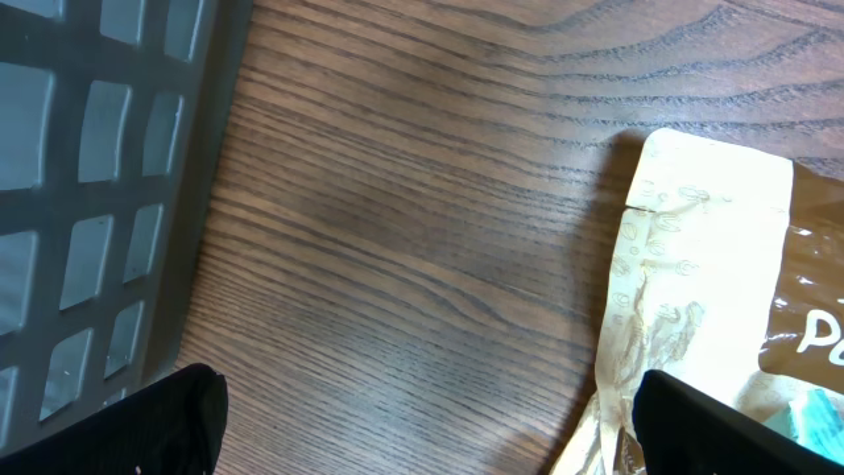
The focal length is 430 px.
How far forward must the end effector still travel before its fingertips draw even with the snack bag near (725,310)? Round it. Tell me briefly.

I'd say 3 cm.

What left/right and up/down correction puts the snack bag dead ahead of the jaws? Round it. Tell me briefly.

You'd go 9 cm right and 0 cm up.

